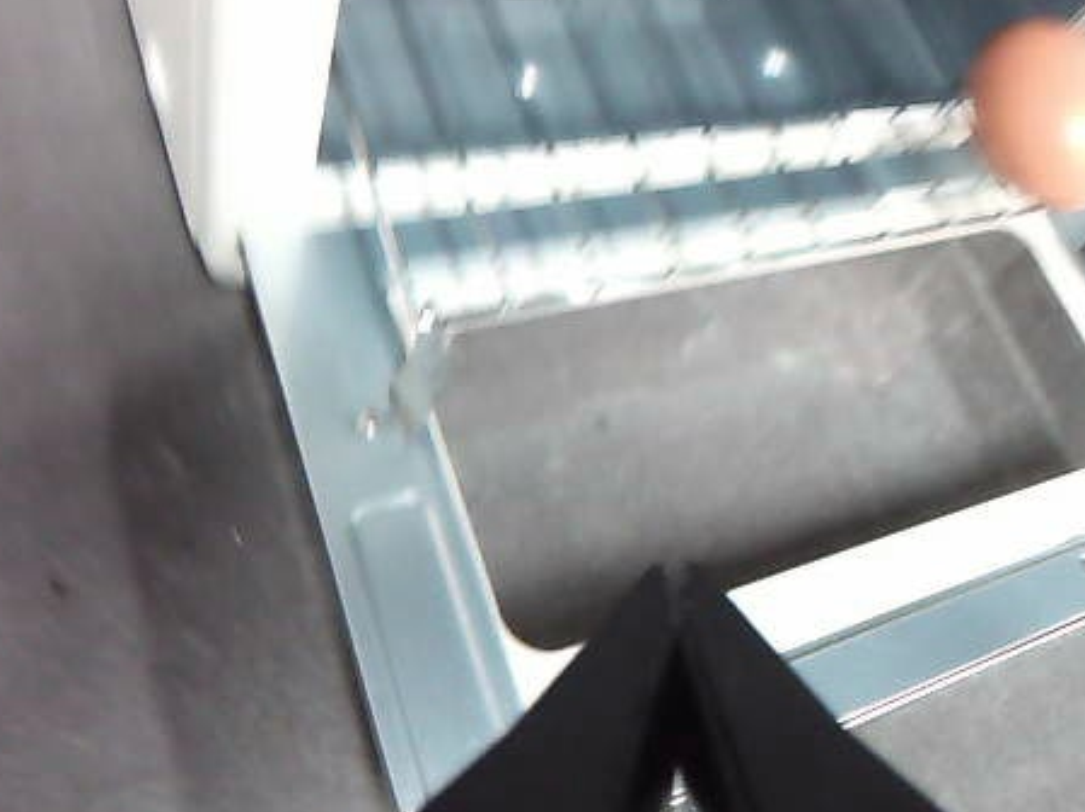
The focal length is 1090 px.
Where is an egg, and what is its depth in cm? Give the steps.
Pixel: (1054, 124)
Opposite edges: (1052, 20), (1052, 206)
Size in the image = 206 - 20 = 186 px
Physical size ≈ 6.1 cm
Distance = focal length · physical size / size in the image = 1090 · 6.1 / 186 = 35.7 cm
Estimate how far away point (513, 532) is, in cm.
31.1
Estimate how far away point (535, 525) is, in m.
0.315
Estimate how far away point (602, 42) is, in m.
0.398
